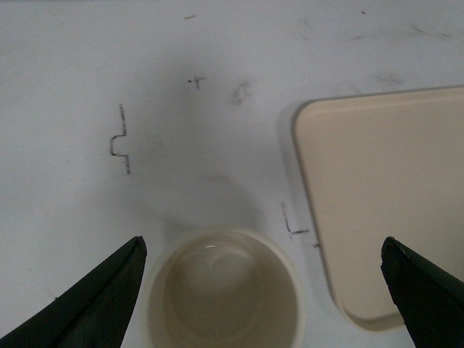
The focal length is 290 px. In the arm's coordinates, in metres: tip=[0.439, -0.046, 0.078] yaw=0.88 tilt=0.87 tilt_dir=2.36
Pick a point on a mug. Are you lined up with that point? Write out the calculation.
Mug: at (225, 291)
Spot straight below the gripper: (219, 263)
Error right in the image ≈ 0.007 m
Error up in the image ≈ -0.023 m
Image right, in the arm's axes = (cos(yaw), sin(yaw)) = (cos(0.88), sin(0.88)) = (0.637, 0.771)
Image up, in the arm's axes = (-sin(yaw), cos(yaw)) = (-0.771, 0.637)
Move = error right * image right + error up * image up = 0.007 * (0.637, 0.771) + (-0.023) * (-0.771, 0.637) = (0.022, -0.009) m
New position = tip + move = (0.439, -0.046) + (0.022, -0.009) = (0.461, -0.055) m
Distance to move = sqrt(0.022^2 + (-0.009)^2) = 0.024 m
Lined up (within 0.02 m)? 0.024 >= 0.02, so no
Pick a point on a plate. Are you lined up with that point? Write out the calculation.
Plate: at (391, 204)
Spot straight below the gripper: (219, 263)
Error right in the image ≈ 0.166 m
Error up in the image ≈ 0.058 m
Image right, in the arm's axes = (cos(yaw), sin(yaw)) = (cos(0.88), sin(0.88)) = (0.637, 0.771)
Image up, in the arm's axes = (-sin(yaw), cos(yaw)) = (-0.771, 0.637)
Move = error right * image right + error up * image up = 0.166 * (0.637, 0.771) + 0.058 * (-0.771, 0.637) = (0.061, 0.165) m
New position = tip + move = (0.439, -0.046) + (0.061, 0.165) = (0.500, 0.119) m
Distance to move = sqrt(0.061^2 + 0.165^2) = 0.176 m
Lined up (within 0.02 m)? 0.176 >= 0.02, so no
